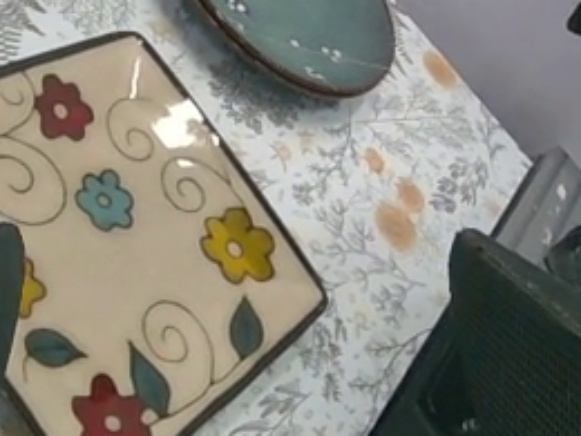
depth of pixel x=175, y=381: 0.447 metres.
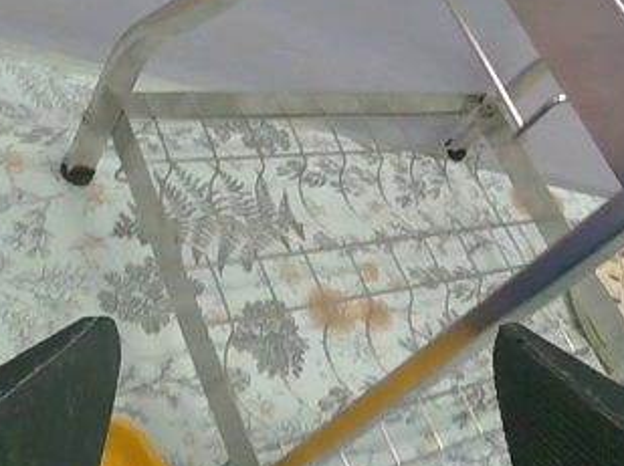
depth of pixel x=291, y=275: 0.600 metres.
